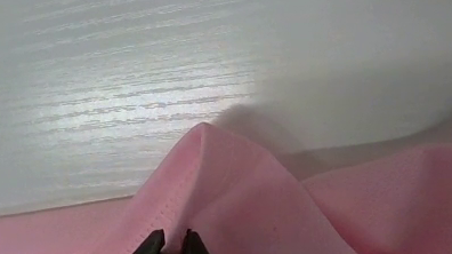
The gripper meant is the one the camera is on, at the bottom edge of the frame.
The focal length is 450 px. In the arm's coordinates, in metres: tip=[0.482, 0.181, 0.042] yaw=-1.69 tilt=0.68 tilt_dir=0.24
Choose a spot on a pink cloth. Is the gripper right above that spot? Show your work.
Pink cloth: pixel (204, 158)
Spot straight below the gripper: (184, 230)
Gap right in the picture ≈ 0.006 m
Gap up in the picture ≈ 0.025 m
Picture right, in the arm's axes = (cos(yaw), sin(yaw)) = (cos(-1.69), sin(-1.69)) = (-0.119, -0.993)
Picture up, in the arm's axes = (-sin(yaw), cos(yaw)) = (0.993, -0.119)
Move = gap right * picture right + gap up * picture up = 0.006 * (-0.119, -0.993) + 0.025 * (0.993, -0.119) = (0.024, -0.009) m
Goal = tip + move = (0.482, 0.181) + (0.024, -0.009) = (0.506, 0.172) m
Distance to move = sqrt(0.024^2 + (-0.009)^2) = 0.026 m
Lined up (within 0.02 m)? 0.026 >= 0.02, so no
